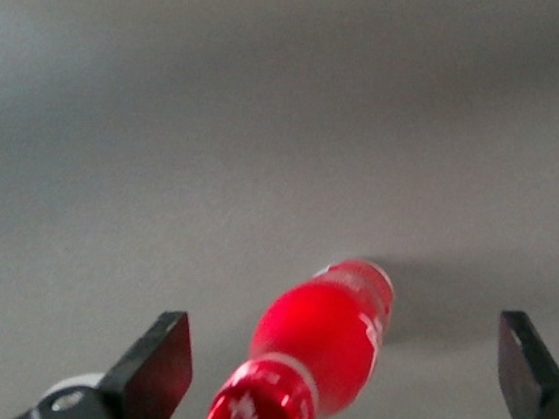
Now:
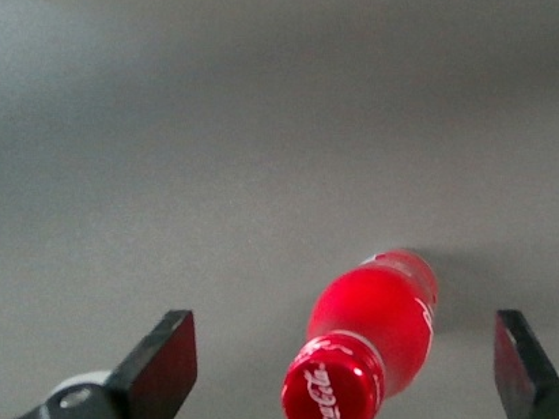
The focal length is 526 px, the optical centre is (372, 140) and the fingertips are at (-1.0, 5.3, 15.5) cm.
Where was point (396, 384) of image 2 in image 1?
[335, 403]
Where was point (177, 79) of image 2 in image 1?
[130, 87]
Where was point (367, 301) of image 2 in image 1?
[307, 320]
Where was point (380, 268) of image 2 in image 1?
[326, 283]
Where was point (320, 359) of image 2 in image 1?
[245, 386]
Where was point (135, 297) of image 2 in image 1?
[88, 310]
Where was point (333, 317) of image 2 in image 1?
[270, 338]
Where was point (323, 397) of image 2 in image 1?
out of view
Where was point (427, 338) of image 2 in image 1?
[370, 355]
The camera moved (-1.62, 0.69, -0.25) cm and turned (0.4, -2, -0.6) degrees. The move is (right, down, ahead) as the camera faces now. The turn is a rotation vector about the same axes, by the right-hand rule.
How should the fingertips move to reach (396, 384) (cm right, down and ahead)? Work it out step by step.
Match in image 1: (335, 403)
Lens distortion: small
Without the rotation = (335, 403) rotated by (-0.4, 2, 0.6) degrees = (351, 407)
Disparity in x = 351 - 396 = -45 px
Pixels from centre = 351 - 372 = -21 px
Depth = (focal length * move right - pixels from centre * move ahead) / disparity = (526 * (-1.62) - (-21) * (-0.25)) / (-45) = (-852.12 - 5.25) / (-45) = -857.37 / (-45) = 19.1 cm
Right of the camera = (x - centre x) * depth / focal length = (396 - 372) * 19.1 / 526 = 0.9 cm
Down from the camera = (y - centre y) * depth / focal length = (384 - 140) * 19.1 / 526 = 8.9 cm
Offset = (right, down, depth) - fingertips = (0.9, 8.9, 19.1) - (-1.0, 5.3, 15.5) = (1.9, 3.6, 3.6) cm
Between the fingers? no
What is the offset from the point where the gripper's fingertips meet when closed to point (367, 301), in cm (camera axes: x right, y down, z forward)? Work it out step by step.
Match in image 1: (307, 320)
Lens distortion: small
Without the rotation = (307, 320) rotated by (-0.4, 2, 0.6) degrees = (324, 323)
Disparity in x = 324 - 367 = -43 px
Pixels from centre = 324 - 372 = -48 px
Depth = (focal length * move right - pixels from centre * move ahead) / disparity = (526 * (-1.62) - (-48) * (-0.25)) / (-43) = (-852.12 - 12) / (-43) = -864.12 / (-43) = 20.1 cm
Right of the camera = (x - centre x) * depth / focal length = (367 - 372) * 20.1 / 526 = -0.2 cm
Down from the camera = (y - centre y) * depth / focal length = (301 - 140) * 20.1 / 526 = 6.2 cm
Offset = (right, down, depth) - fingertips = (-0.2, 6.2, 20.1) - (-1.0, 5.3, 15.5) = (0.8, 0.9, 4.6) cm
Between the fingers? no
